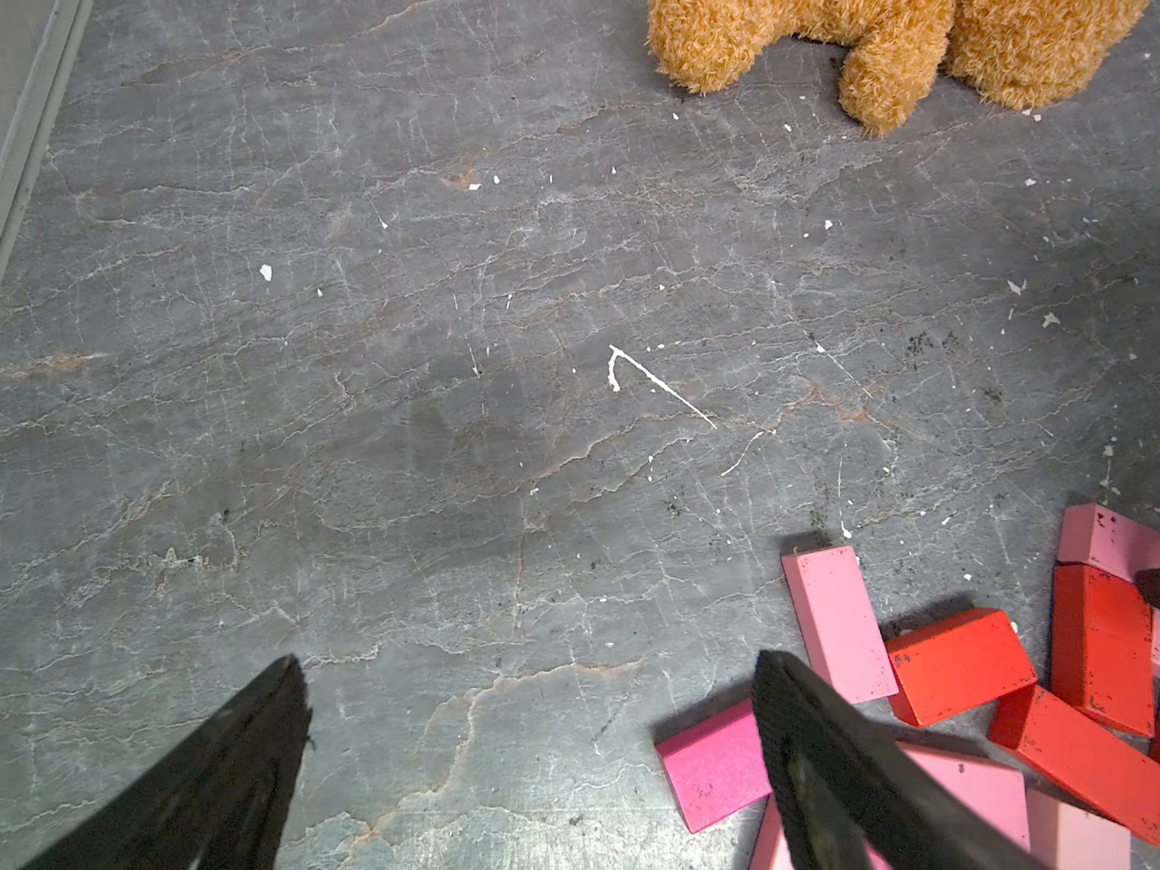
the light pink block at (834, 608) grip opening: 3.2 cm.
